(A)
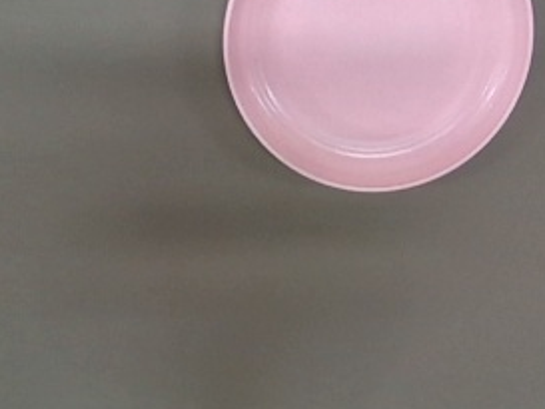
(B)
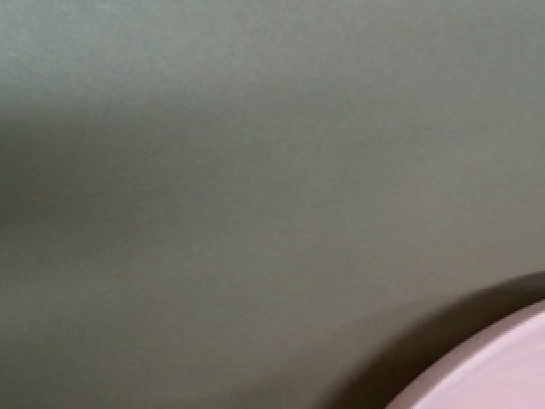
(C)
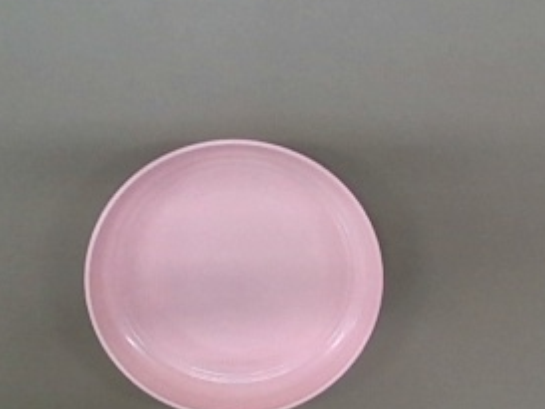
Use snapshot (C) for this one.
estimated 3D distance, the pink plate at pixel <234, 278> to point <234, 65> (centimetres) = 15
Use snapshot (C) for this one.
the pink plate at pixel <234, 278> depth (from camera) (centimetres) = 54
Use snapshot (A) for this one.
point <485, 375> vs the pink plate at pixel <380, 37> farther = point <485, 375>
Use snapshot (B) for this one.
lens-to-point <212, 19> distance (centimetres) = 16
